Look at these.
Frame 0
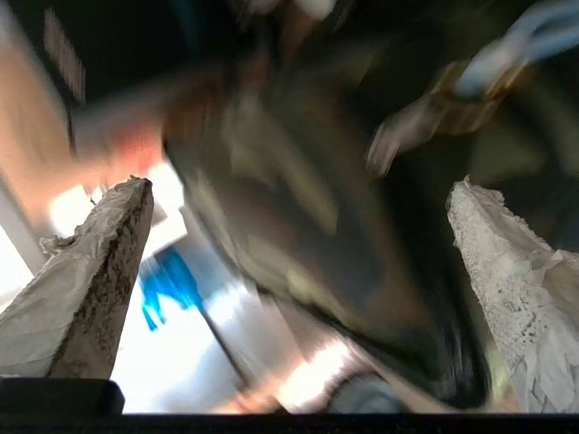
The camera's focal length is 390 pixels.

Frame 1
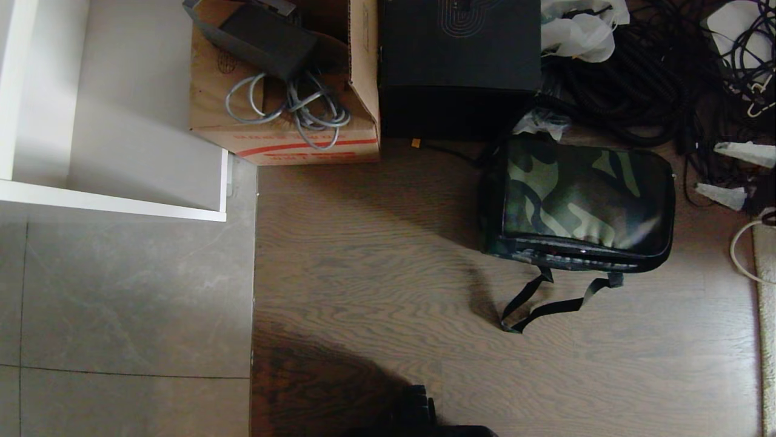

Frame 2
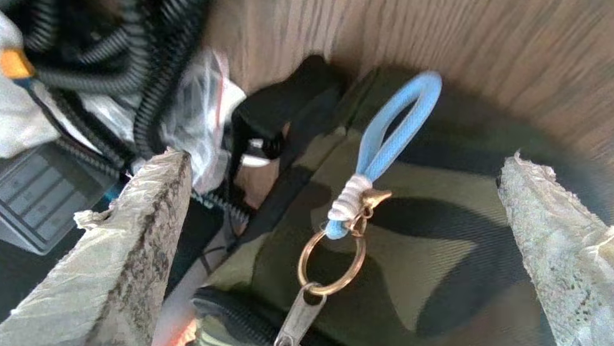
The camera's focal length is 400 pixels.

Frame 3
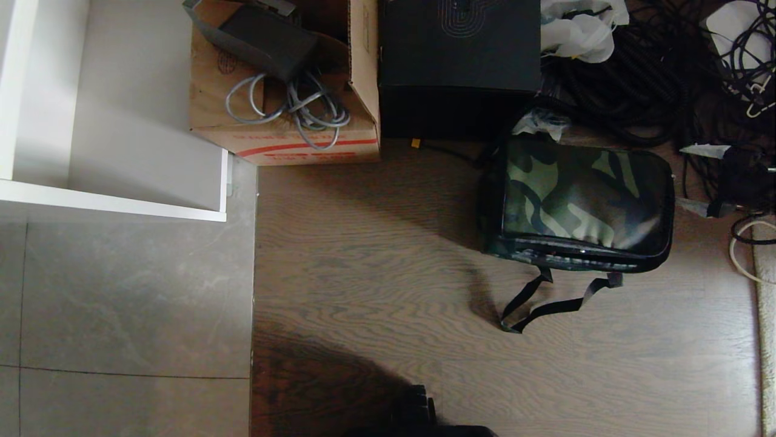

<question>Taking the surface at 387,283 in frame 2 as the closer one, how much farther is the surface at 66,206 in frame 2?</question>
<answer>27.8 cm.</answer>
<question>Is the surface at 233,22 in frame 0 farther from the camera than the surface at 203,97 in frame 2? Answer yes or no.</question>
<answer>Yes.</answer>
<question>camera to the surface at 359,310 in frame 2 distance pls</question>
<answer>15.4 cm.</answer>
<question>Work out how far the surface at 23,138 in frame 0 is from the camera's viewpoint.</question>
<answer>55.0 cm.</answer>
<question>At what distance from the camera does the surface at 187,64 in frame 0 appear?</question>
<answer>40.8 cm.</answer>
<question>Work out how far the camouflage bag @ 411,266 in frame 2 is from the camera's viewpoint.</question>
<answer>16.3 cm.</answer>
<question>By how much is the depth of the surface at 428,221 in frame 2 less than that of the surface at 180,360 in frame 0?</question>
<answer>255.2 cm.</answer>
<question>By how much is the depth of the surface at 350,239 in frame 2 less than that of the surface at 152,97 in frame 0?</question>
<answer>23.5 cm.</answer>
